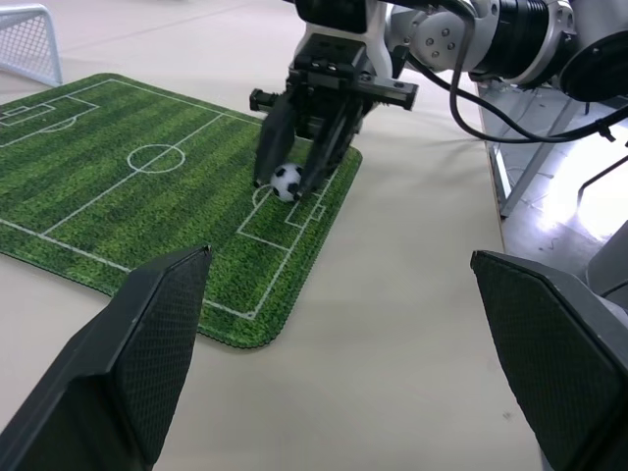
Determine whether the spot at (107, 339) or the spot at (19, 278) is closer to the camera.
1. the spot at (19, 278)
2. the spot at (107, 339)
2

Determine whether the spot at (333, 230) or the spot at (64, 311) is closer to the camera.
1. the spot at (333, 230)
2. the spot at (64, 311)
2

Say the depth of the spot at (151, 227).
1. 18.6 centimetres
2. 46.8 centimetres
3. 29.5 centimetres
1

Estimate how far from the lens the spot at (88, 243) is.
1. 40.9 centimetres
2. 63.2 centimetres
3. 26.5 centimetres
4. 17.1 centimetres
4

